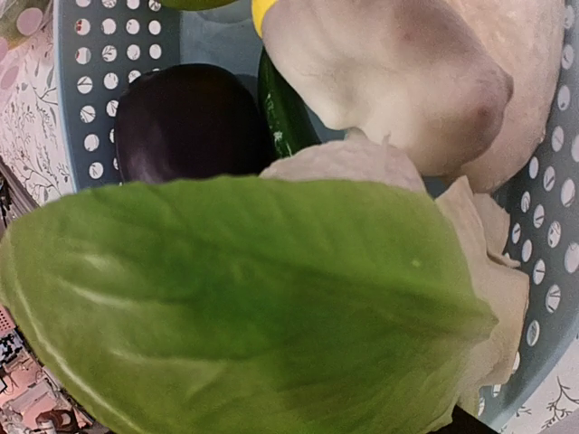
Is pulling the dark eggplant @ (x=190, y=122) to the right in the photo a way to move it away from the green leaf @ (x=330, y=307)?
no
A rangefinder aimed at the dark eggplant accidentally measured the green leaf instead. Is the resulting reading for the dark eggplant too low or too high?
too low
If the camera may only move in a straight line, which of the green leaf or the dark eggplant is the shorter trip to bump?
the green leaf
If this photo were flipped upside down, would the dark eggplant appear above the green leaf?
no
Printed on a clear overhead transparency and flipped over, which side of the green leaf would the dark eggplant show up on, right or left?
right
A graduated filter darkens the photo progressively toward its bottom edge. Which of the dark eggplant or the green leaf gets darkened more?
the green leaf
